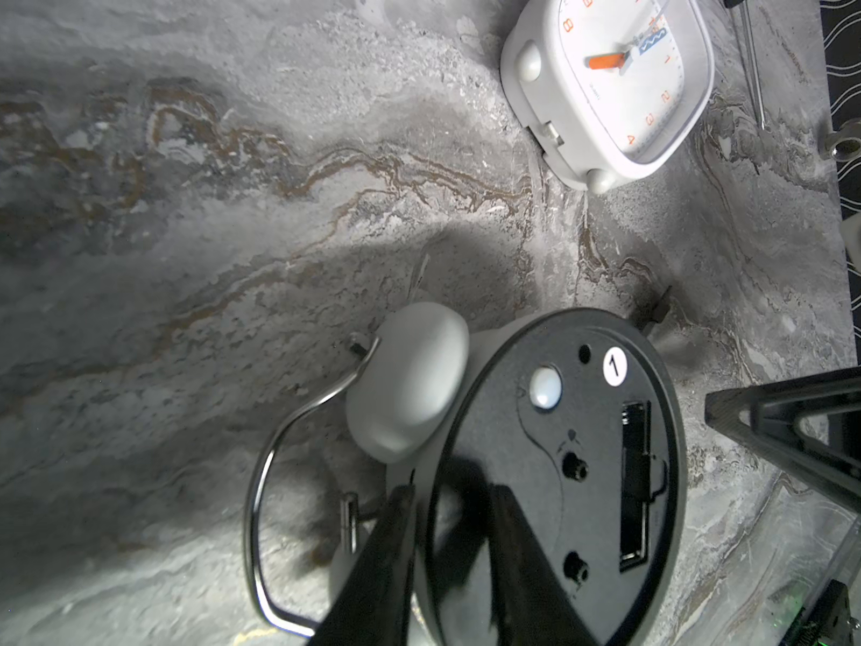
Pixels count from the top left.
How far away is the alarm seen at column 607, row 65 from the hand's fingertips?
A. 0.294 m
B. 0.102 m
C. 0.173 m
C. 0.173 m
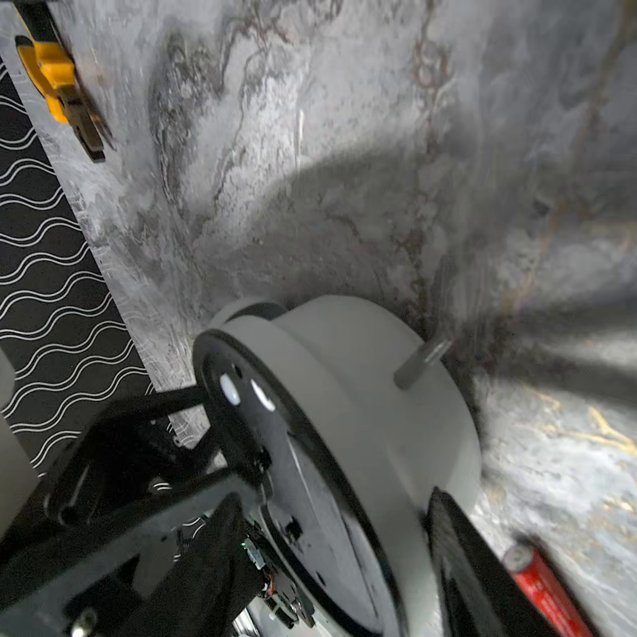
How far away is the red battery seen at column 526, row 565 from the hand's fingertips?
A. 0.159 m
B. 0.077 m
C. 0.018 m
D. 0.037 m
B. 0.077 m
